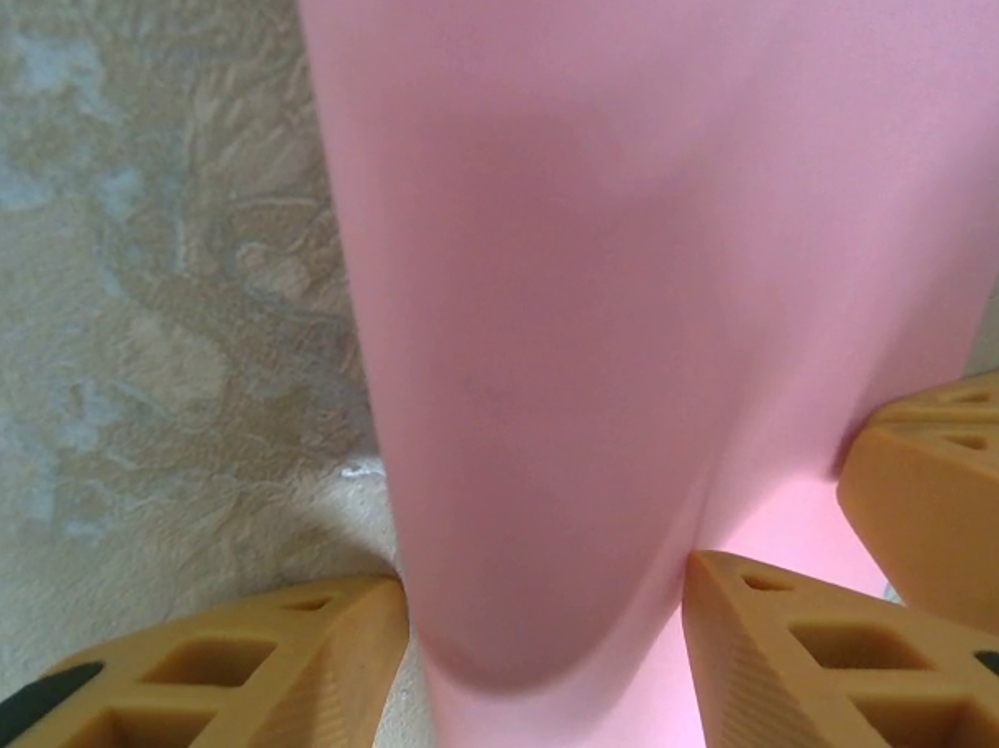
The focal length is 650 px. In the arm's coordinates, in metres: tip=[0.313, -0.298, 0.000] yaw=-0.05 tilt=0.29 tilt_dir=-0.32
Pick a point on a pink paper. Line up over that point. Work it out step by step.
Pink paper: pixel (677, 210)
Going straight down, the gripper lands at: (527, 582)
Offset right in the picture ≈ 0.013 m
Offset up in the picture ≈ 0.057 m
Picture right, in the arm's axes = (cos(yaw), sin(yaw)) = (cos(-0.05), sin(-0.05)) = (0.999, -0.050)
Picture up, in the arm's axes = (-sin(yaw), cos(yaw)) = (0.050, 0.999)
Move = offset right × picture right + offset up × picture up = 0.013 × (0.999, -0.050) + 0.057 × (0.050, 0.999) = (0.016, 0.056) m
New position = tip + move = (0.313, -0.298) + (0.016, 0.056) = (0.329, -0.242) m
Length of the move = √(0.016² + 0.056²) = 0.058 m
Already lined up (within 0.02 m)? 0.058 ≥ 0.02, so no
